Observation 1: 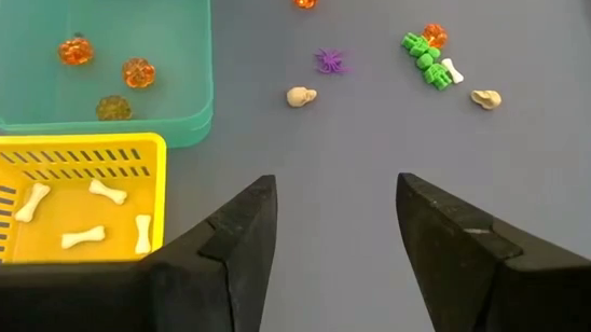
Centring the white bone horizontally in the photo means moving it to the right.
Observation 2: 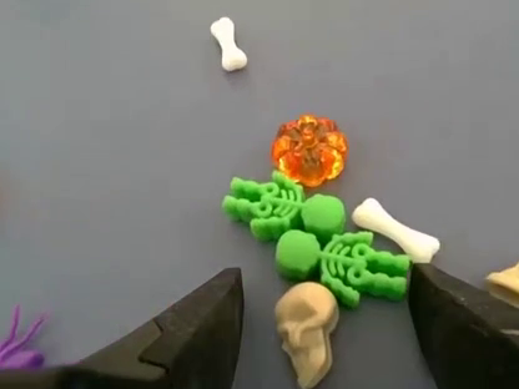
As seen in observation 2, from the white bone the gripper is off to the left.
